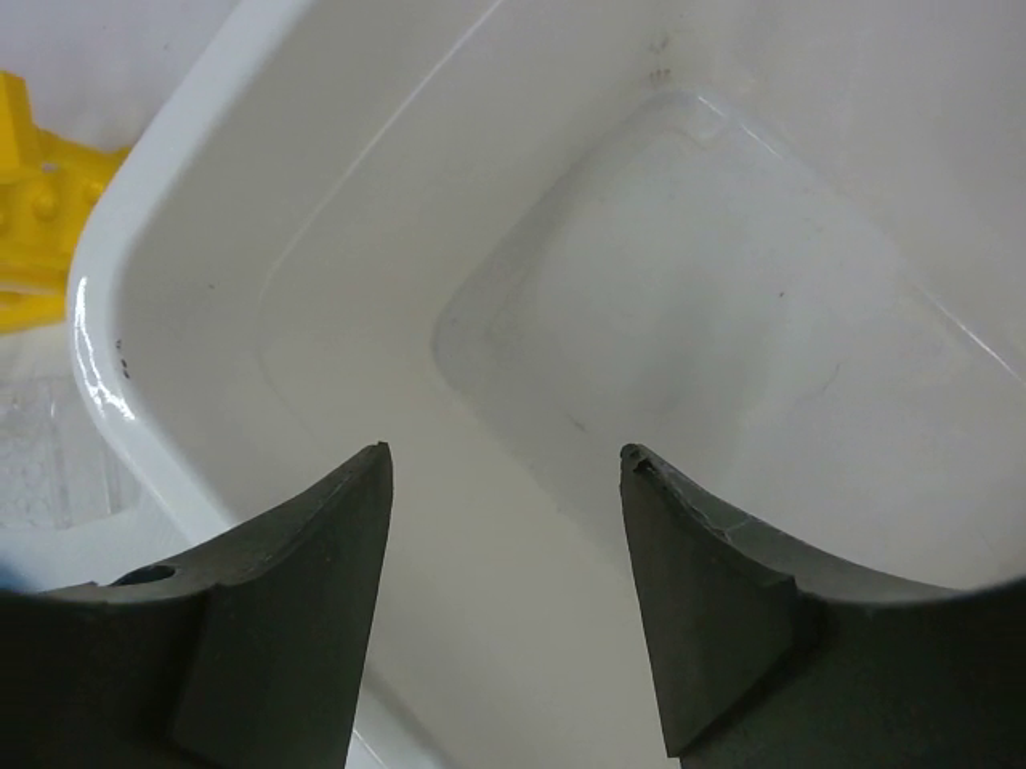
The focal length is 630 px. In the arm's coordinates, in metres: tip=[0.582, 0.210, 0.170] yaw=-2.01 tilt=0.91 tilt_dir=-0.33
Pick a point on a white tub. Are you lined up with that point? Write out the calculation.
White tub: at (507, 239)
Going straight down, the gripper lands at: (553, 424)
Offset right in the picture ≈ -0.022 m
Offset up in the picture ≈ 0.088 m
Picture right, in the arm's axes = (cos(yaw), sin(yaw)) = (cos(-2.01), sin(-2.01)) = (-0.425, -0.905)
Picture up, in the arm's axes = (-sin(yaw), cos(yaw)) = (0.905, -0.425)
Move = offset right × picture right + offset up × picture up = -0.022 × (-0.425, -0.905) + 0.088 × (0.905, -0.425) = (0.089, -0.017) m
New position = tip + move = (0.582, 0.210) + (0.089, -0.017) = (0.671, 0.193) m
Length of the move = √(0.089² + (-0.017)²) = 0.091 m
Lined up (within 0.02 m)? 0.091 ≥ 0.02, so no
